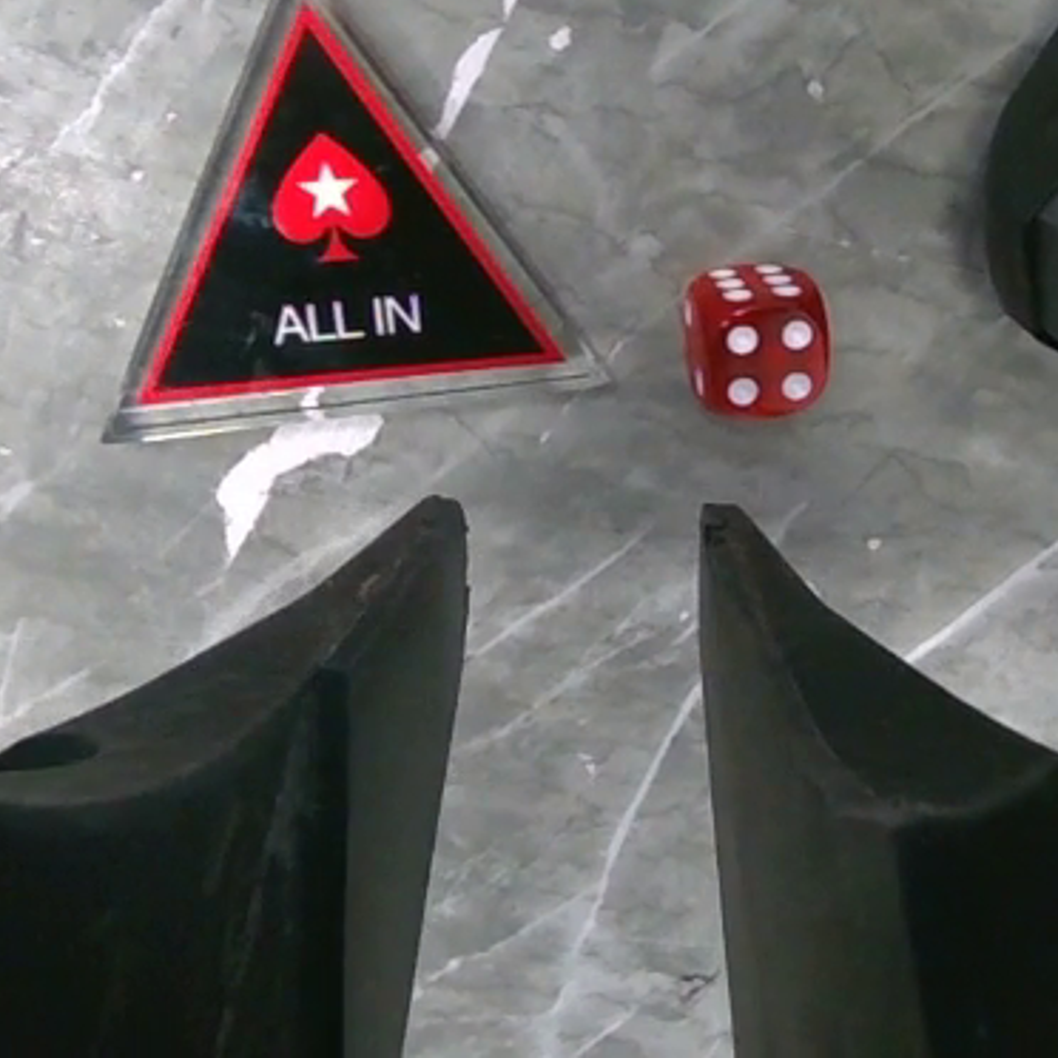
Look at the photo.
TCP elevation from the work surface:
0.039 m
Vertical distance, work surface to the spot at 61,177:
0.000 m
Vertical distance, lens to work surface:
0.169 m
